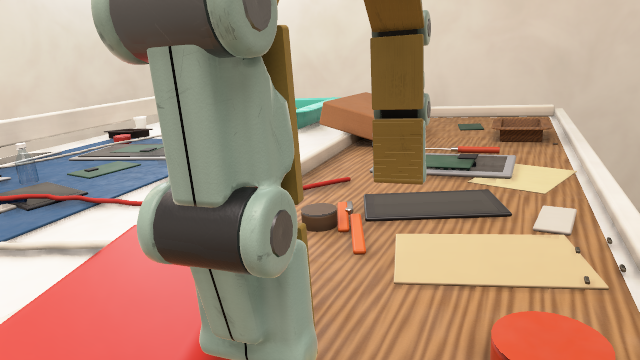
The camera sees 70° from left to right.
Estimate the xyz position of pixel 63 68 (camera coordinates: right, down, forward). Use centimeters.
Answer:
(-152.3, -66.2, 272.2)

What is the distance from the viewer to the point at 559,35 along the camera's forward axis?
2642 millimetres

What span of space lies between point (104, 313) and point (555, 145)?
1.411 m

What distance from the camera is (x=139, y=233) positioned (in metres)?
0.109

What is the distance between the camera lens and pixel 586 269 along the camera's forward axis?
650 millimetres

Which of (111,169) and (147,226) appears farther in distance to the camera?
(111,169)

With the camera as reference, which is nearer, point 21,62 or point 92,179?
point 92,179

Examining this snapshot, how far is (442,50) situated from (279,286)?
3.015m

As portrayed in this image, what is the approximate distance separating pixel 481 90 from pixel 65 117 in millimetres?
2323

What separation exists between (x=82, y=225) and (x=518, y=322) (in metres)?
0.886

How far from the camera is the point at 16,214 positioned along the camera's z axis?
1.072 m

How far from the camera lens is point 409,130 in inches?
11.22

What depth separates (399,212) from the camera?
91.2cm

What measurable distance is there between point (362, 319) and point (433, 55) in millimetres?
2635

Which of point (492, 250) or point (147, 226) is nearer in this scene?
point (147, 226)

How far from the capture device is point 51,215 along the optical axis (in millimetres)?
1047

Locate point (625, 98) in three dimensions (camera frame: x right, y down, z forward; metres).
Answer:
(1.735, -0.463, 2.604)

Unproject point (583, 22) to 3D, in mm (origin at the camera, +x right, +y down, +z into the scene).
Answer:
(1484, -887, 2582)

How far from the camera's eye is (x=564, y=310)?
1.852 ft

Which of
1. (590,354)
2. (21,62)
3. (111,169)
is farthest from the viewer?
(21,62)

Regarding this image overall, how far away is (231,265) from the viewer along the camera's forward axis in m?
0.103

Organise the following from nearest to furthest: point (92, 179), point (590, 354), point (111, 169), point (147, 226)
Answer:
point (147, 226) < point (590, 354) < point (92, 179) < point (111, 169)

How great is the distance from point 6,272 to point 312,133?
51.94 inches
